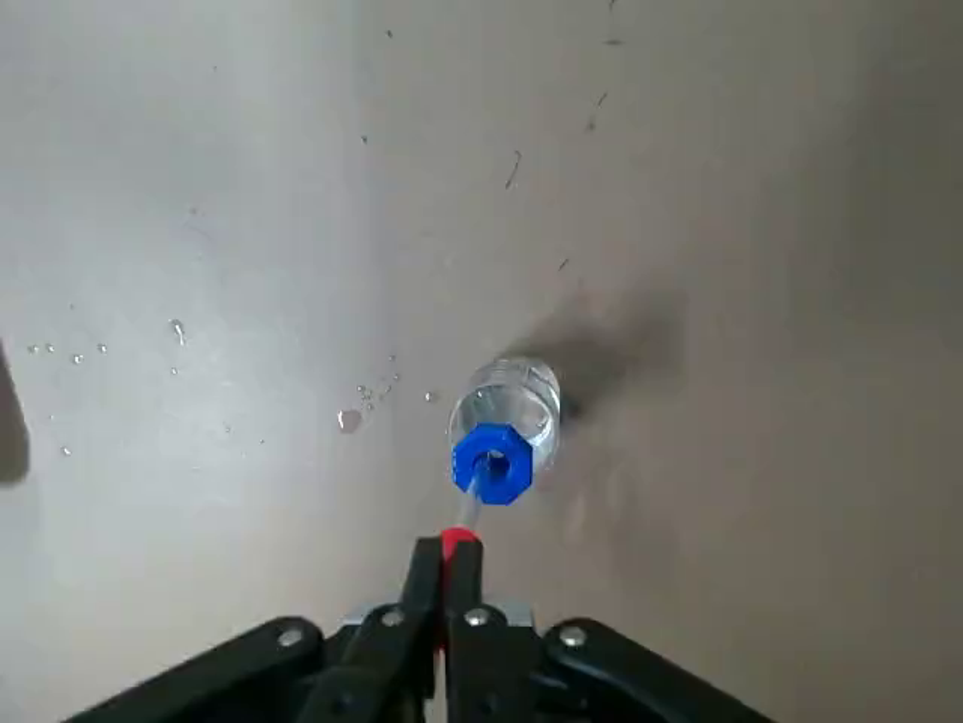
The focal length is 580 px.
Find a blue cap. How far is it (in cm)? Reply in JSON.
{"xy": [492, 455], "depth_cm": 25.4}
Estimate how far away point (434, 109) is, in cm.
32.0
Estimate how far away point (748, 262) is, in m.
0.318
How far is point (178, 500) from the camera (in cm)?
40.2
